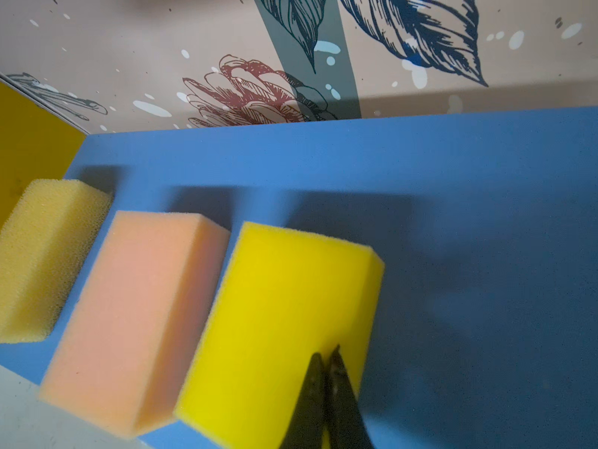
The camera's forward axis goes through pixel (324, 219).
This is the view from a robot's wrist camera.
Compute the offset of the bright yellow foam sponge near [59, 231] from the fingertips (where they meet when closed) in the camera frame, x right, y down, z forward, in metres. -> -0.196, -0.043, 0.092
